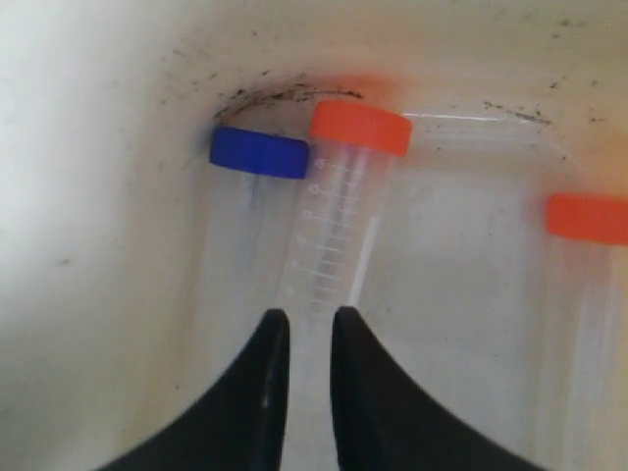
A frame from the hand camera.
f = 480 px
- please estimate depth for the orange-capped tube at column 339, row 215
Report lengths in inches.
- I'd say 7.0 inches.
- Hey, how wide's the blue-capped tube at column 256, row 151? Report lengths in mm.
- About 33 millimetres, judging by the image.
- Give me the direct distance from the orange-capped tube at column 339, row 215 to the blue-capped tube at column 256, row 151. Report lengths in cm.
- Around 3.9 centimetres, point to point.
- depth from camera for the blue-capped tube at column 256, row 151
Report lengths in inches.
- About 6.5 inches from the camera.
